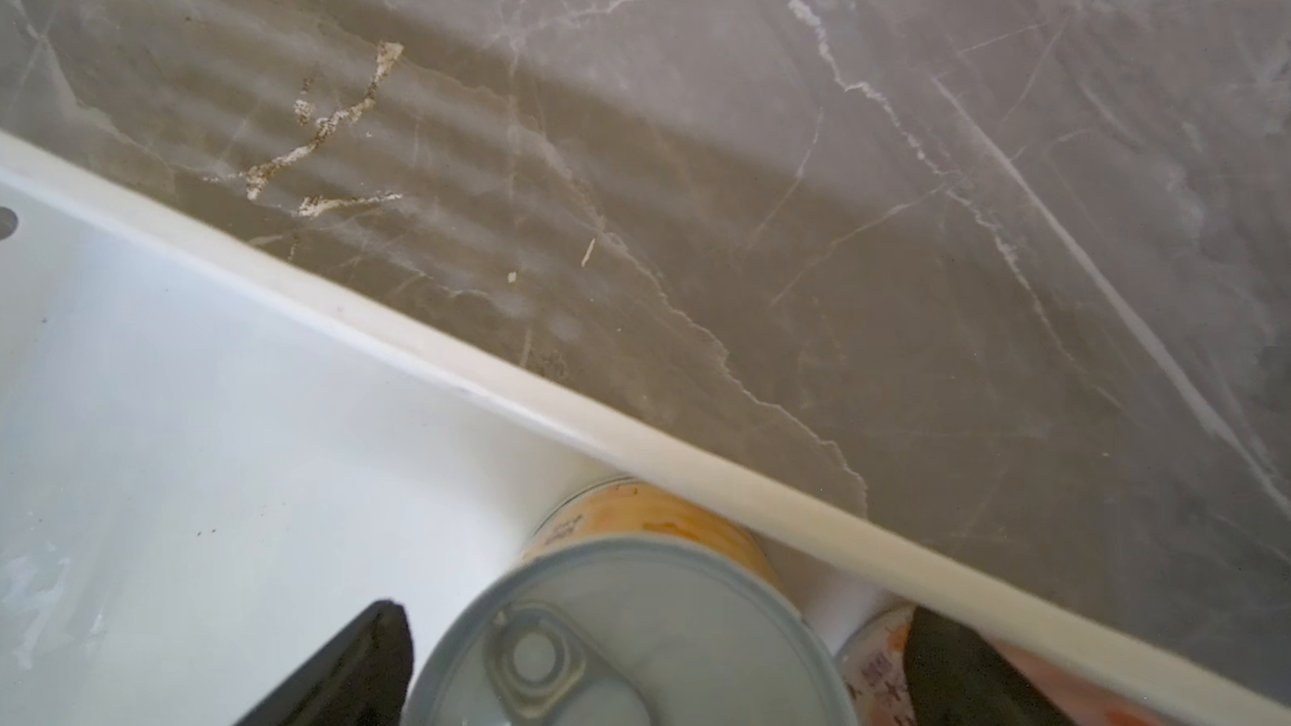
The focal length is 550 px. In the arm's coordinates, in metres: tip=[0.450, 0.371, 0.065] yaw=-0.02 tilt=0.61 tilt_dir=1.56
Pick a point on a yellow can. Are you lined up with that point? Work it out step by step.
Yellow can: at (638, 673)
Where the gripper would land, going straight down: (650, 632)
Gap right in the picture ≈ -0.002 m
Gap up in the picture ≈ -0.004 m
Picture right, in the arm's axes = (cos(yaw), sin(yaw)) = (cos(-0.02), sin(-0.02)) = (1.000, -0.020)
Picture up, in the arm's axes = (-sin(yaw), cos(yaw)) = (0.020, 1.000)
Move = gap right × picture right + gap up × picture up = -0.002 × (1.000, -0.020) + (-0.004) × (0.020, 1.000) = (-0.002, -0.004) m
Goal = tip + move = (0.450, 0.371) + (-0.002, -0.004) = (0.448, 0.367) m
Distance to move = √((-0.002)² + (-0.004)²) = 0.004 m
Lined up (within 0.02 m)? 0.004 < 0.02, so yes
